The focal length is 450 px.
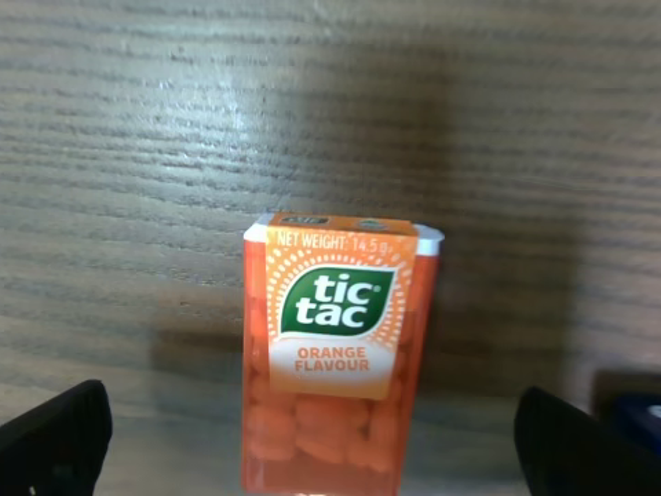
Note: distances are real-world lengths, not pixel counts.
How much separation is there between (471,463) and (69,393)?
95 mm

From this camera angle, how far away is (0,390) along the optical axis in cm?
10.7

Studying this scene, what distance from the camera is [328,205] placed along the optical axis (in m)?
0.097

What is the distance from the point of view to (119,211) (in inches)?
3.81

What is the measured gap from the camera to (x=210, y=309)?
0.337ft

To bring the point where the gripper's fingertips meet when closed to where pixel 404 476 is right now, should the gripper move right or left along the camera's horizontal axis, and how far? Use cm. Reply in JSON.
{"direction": "right", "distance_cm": 2.4}

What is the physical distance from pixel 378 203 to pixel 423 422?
0.181 ft

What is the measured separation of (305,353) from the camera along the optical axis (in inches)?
3.53

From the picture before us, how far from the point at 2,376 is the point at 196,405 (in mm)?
50

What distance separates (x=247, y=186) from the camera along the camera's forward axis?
0.096m

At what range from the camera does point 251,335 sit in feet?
0.292

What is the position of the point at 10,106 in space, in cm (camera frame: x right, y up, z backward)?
(-6.9, 3.0, -9.1)

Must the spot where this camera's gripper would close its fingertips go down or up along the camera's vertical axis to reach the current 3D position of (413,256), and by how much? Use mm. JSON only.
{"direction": "up", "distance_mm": 34}

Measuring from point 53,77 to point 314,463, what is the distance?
100 millimetres

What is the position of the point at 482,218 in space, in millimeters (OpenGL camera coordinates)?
(33, 6, -99)

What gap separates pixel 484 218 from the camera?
99mm

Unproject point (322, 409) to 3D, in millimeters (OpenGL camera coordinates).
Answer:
(-2, -34, -93)

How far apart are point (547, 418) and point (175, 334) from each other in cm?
8.0

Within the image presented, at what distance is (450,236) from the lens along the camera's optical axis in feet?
0.326

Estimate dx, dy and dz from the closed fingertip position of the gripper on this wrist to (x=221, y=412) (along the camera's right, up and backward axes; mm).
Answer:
(-22, -5, -13)

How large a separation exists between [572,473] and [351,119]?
0.074m

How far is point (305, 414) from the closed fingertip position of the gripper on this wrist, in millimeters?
3
